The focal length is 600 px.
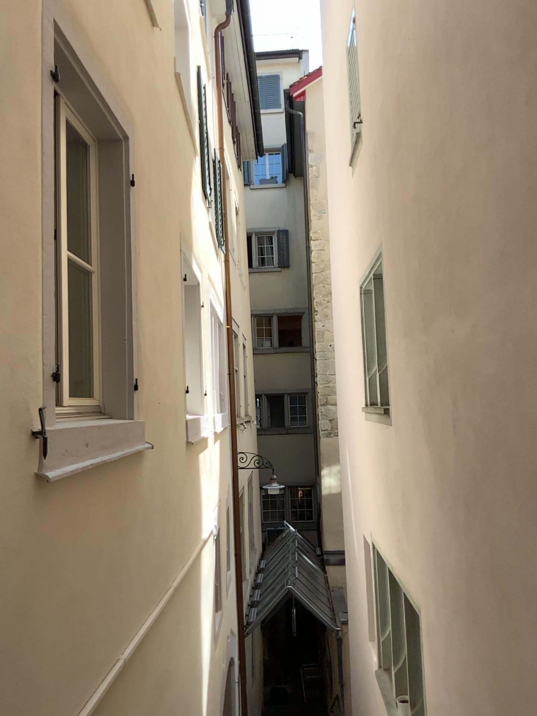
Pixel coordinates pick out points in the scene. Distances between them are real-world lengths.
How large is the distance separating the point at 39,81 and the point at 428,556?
121 inches

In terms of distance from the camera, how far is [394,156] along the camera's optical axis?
13.0 ft

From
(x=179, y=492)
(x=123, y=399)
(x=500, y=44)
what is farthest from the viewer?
(x=179, y=492)

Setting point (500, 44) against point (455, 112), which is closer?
point (500, 44)

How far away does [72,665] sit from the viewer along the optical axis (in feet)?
7.07

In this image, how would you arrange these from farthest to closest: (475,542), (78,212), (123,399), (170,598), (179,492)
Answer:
(179,492), (170,598), (123,399), (78,212), (475,542)

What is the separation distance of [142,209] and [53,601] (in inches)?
89.5

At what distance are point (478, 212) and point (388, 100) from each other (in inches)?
81.5

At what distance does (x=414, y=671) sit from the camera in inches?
155

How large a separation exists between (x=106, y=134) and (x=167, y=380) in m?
1.47

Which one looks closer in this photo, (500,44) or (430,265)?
(500,44)

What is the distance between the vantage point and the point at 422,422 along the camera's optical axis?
11.7 feet

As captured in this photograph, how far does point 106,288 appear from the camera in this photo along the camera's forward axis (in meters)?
3.14

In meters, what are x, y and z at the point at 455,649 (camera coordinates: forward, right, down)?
(2.93, 0.92, 1.44)

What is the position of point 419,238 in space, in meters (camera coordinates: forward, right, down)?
(3.39, 0.85, -0.67)

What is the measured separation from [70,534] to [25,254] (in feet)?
3.36

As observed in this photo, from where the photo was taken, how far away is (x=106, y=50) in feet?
9.54

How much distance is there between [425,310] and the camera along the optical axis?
3371 mm

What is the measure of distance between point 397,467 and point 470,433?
1.87 meters

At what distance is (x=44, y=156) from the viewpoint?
83.4 inches

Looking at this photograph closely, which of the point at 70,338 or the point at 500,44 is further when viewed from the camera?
the point at 70,338

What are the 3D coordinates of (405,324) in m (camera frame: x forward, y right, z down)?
(3.93, 0.90, -0.21)

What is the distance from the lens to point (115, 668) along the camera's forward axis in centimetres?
266
